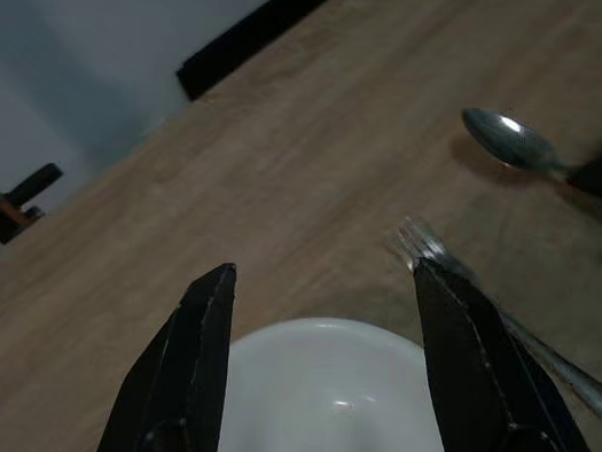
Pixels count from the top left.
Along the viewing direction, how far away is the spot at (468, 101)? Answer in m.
0.363 m
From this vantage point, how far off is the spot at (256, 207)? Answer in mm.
354 mm
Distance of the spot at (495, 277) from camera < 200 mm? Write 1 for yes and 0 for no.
0
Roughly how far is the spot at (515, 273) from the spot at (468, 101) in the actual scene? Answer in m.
0.155 m
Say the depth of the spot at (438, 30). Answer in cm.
43.3 cm
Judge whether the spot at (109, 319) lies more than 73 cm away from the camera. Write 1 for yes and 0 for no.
0
